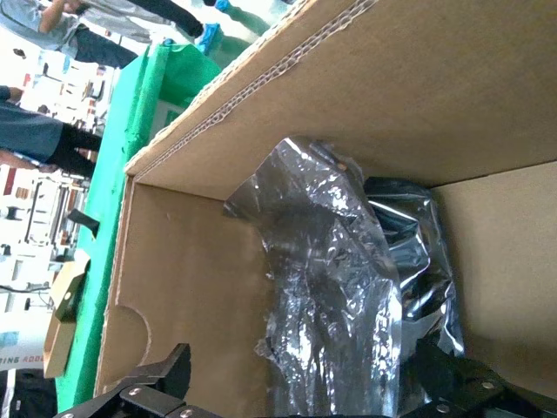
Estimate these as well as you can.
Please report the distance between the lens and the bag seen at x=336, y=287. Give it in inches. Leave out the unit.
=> 6.8
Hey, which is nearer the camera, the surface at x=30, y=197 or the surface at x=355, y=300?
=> surface at x=355, y=300
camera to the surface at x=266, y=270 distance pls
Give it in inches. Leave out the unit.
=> 11.5
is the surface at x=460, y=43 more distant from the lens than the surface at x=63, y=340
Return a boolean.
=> false
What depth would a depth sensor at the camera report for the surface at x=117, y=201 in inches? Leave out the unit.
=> 38.2
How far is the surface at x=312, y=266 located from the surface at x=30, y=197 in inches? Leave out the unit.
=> 261.4
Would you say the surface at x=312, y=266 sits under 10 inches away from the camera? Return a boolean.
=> true
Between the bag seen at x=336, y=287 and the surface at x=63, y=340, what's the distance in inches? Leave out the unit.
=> 49.5
